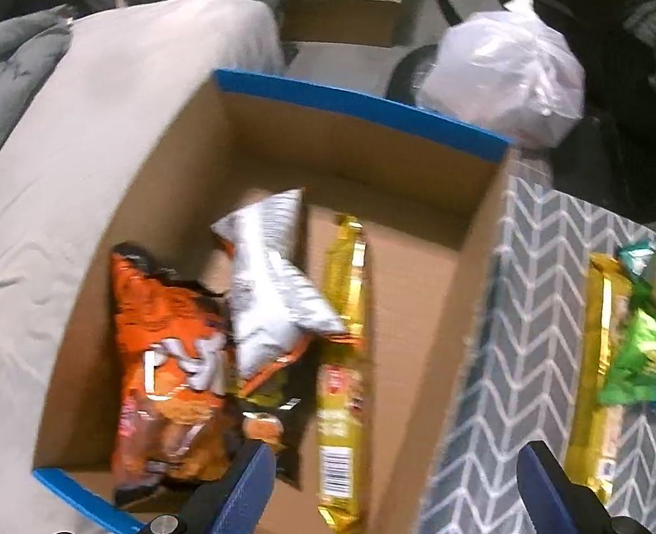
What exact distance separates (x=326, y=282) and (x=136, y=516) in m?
0.204

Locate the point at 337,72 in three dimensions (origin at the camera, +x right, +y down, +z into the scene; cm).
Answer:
(0.9, -71.9, 135.4)

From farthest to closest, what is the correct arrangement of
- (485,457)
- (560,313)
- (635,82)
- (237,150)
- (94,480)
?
(635,82)
(237,150)
(560,313)
(485,457)
(94,480)

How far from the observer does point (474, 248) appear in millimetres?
257

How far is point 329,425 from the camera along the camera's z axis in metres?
0.242

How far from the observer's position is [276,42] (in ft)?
3.349

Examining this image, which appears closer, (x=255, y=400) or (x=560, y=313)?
(x=255, y=400)

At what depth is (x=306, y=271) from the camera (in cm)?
32.2

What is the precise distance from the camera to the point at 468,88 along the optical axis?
0.518 meters

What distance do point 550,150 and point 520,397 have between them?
508mm

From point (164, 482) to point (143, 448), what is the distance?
0.089 ft

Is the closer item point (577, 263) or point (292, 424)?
point (292, 424)

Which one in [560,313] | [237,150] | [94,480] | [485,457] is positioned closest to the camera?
[94,480]

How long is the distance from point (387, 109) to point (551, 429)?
270mm

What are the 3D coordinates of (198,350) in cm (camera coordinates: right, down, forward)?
(-8.0, 4.8, 23.2)

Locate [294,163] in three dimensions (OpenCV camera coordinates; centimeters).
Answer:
(-3.2, -9.4, 35.4)

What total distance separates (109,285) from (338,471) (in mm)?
196

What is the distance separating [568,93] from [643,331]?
1.535ft

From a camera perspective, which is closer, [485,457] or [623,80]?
[485,457]

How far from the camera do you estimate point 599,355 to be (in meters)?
0.255

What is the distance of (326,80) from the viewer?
4.403ft

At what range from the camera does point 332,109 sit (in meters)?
0.267

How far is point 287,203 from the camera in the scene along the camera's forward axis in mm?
297
